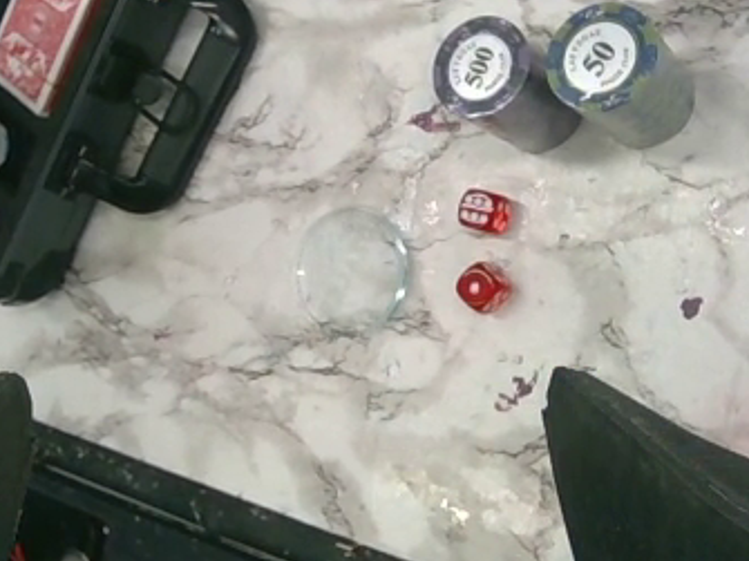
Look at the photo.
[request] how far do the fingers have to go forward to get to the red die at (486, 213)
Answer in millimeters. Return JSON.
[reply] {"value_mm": 190}
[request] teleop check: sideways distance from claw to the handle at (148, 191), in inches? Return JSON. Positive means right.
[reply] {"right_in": -3.6}
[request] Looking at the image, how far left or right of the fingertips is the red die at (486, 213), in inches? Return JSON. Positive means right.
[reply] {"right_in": 3.1}
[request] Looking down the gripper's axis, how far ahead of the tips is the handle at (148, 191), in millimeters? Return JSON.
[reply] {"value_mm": 280}
